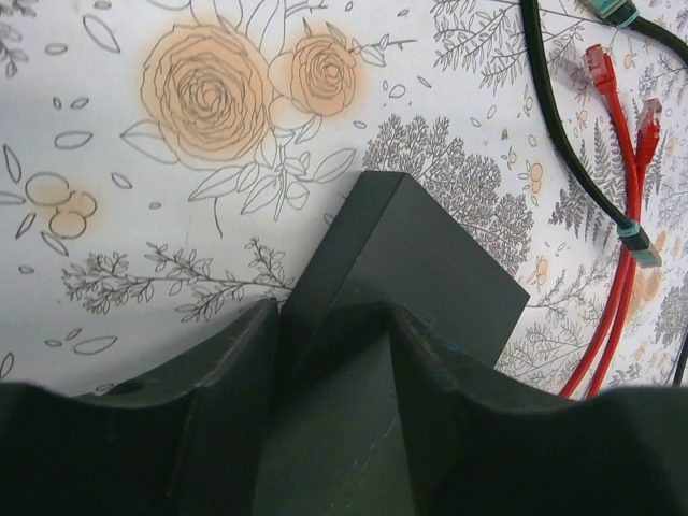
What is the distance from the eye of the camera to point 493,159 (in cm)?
20.5

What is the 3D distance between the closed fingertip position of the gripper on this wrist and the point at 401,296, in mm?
27

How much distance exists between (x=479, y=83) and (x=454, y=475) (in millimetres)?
172

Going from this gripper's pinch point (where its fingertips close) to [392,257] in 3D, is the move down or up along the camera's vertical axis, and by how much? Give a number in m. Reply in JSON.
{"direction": "up", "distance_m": 0.020}

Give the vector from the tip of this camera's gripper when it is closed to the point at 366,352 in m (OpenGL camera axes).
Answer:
(0.012, -0.014, -0.001)

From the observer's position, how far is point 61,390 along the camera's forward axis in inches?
4.71

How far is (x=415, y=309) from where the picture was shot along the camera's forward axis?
0.160 m

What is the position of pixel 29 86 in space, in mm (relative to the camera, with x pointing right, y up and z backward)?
(-74, 42, -101)

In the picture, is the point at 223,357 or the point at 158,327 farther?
the point at 158,327

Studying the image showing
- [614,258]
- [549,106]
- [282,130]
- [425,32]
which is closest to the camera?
[282,130]

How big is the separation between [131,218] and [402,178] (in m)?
0.087

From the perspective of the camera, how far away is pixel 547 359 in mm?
284

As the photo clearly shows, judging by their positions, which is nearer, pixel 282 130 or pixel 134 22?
pixel 134 22

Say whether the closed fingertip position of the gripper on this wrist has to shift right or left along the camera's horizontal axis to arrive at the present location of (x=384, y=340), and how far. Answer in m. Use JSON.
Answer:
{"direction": "right", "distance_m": 0.019}

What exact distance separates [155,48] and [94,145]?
0.031 m

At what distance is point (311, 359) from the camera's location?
13.9cm

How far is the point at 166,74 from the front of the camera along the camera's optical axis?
0.117 meters

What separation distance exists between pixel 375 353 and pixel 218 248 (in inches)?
2.62

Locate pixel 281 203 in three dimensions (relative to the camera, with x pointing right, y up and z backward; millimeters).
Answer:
(-19, 20, -146)

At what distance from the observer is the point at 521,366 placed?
26.7 centimetres

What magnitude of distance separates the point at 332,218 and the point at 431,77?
7.2 centimetres

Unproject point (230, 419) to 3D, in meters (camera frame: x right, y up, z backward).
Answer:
(-0.022, -0.033, -0.088)

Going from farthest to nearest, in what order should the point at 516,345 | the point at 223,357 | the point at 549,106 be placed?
the point at 516,345 → the point at 549,106 → the point at 223,357

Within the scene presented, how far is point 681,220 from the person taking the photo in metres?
0.372

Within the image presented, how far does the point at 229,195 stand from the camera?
135 millimetres

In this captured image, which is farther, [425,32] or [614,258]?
[614,258]

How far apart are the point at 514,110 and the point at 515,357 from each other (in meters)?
0.145
